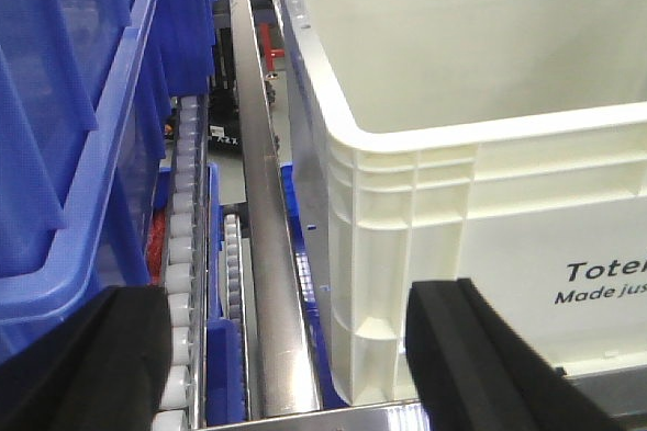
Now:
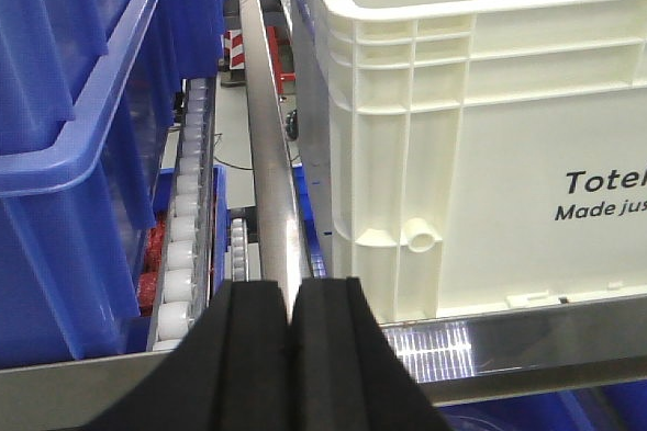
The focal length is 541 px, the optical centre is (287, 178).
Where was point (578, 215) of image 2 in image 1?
[577, 299]
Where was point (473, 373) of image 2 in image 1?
out of view
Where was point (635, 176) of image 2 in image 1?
[636, 264]
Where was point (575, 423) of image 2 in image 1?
hidden
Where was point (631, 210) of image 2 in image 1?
[630, 292]
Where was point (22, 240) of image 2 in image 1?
hidden
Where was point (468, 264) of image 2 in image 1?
hidden
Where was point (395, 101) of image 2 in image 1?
[397, 214]
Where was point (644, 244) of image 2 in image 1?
[642, 320]
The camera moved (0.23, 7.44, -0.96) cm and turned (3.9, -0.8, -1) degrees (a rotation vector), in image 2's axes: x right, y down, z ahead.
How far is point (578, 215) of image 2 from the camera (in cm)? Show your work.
Same point in image 1: (577, 299)
Lens distortion: small
Without the rotation = (577, 299) rotated by (-3.9, 0.8, 1) degrees = (590, 345)
Disparity in y = 345 - 215 = 130 px
Pixels from centre = 345 - 178 = 167 px
Depth = (focal length * move down - pixels from centre * move ahead) / disparity = (541 * 7.44 - 167 * (-0.96)) / 130 = (4025.04 - (-160.32)) / 130 = 4185.36 / 130 = 32.2 cm
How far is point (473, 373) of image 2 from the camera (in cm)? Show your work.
Same point in image 1: out of view, so can't triangulate
Estimated depth: about 37.7 cm
